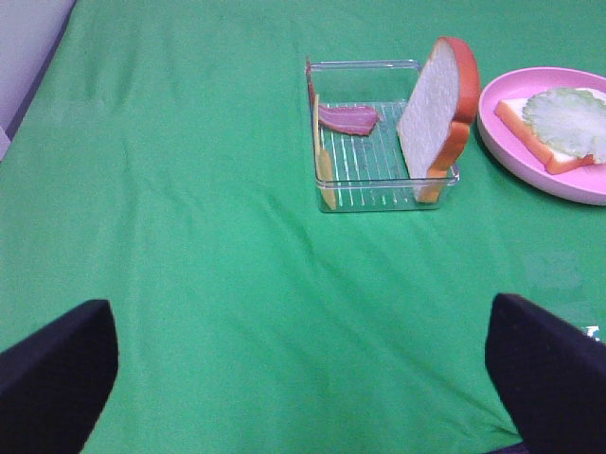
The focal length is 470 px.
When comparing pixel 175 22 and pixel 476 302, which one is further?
pixel 175 22

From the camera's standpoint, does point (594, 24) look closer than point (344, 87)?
No

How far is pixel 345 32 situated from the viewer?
67.6 cm

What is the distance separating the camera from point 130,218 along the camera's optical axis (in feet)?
1.495

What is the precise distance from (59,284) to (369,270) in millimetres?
271

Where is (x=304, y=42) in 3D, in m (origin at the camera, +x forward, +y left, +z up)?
(0.660, -0.004, 0.232)

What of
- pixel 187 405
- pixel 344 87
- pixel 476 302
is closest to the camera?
pixel 187 405

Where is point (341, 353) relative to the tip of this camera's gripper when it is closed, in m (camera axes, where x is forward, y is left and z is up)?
(0.251, -0.032, -0.085)

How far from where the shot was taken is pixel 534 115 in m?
0.513

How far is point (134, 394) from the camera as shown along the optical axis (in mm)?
349

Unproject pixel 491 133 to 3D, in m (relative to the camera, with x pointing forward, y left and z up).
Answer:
(0.502, -0.204, 0.077)

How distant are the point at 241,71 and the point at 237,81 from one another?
24 millimetres

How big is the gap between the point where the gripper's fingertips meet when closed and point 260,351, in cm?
26.6

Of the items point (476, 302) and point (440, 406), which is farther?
point (476, 302)

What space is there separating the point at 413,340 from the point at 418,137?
20.0cm

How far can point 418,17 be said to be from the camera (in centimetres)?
70.6

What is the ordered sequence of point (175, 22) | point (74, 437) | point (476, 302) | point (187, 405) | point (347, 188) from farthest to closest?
point (175, 22), point (347, 188), point (476, 302), point (187, 405), point (74, 437)

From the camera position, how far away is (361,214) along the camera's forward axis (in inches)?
18.21

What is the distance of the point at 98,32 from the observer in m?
0.666

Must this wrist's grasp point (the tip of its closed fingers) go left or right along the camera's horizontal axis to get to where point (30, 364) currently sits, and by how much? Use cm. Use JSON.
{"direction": "left", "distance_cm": 4.9}

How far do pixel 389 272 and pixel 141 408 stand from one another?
0.228 meters

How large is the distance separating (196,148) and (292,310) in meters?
0.226

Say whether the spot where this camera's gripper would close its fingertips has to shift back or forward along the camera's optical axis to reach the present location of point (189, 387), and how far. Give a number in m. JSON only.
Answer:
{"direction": "forward", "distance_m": 0.232}

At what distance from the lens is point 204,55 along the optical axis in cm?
63.5

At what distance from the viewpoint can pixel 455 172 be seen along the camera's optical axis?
43.4cm

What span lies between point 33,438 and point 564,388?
100mm

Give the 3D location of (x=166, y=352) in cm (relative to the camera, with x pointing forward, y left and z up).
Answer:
(37.0, 10.6, -11.5)
